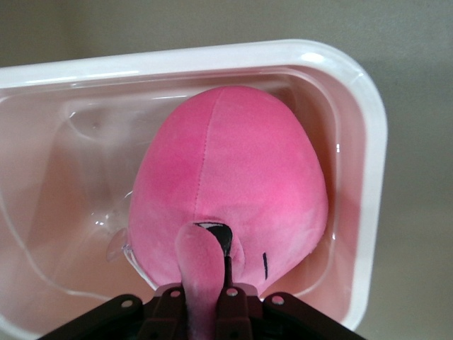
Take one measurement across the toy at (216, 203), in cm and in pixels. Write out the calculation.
Physical size: about 14.6 cm
Edges: (141, 267), (302, 130)
Apparent size = sqrt((302 - 141)^2 + (267 - 130)^2) = 211 px
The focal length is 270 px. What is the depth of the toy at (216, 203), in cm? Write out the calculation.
Depth = focal length * physical size / apparent size = 270 * 14.6 / 211 = 18.7 cm
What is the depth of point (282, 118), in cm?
19.6
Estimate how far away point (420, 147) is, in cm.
29.4
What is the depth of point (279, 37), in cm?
27.1
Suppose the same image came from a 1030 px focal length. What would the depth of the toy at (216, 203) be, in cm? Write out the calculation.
Depth = focal length * physical size / apparent size = 1030 * 14.6 / 211 = 71.3 cm
